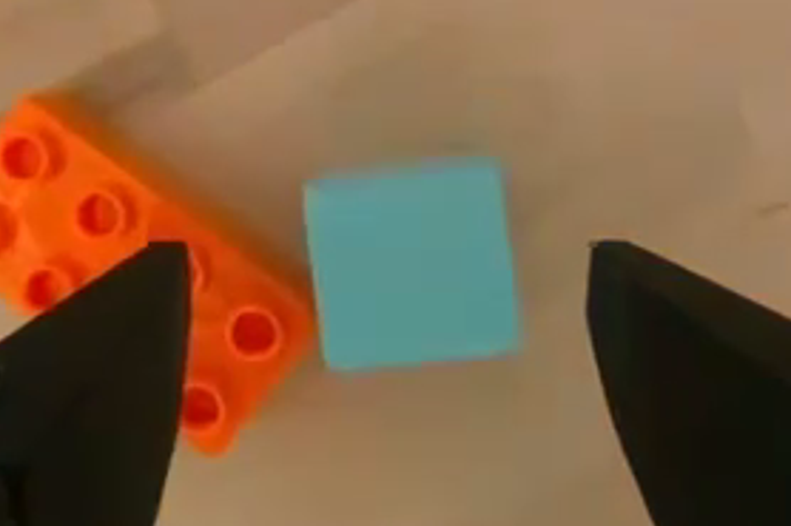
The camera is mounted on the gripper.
Q: Would sliding the orange block at pixel 66,226 a little leftward in the image bring it nearer to the teal block at pixel 413,263?
A: no
Q: If a strip of tape covers one side edge of the picture far enough to hide the teal block at pixel 413,263 but not the orange block at pixel 66,226, which edge is it on: right or left?
A: right
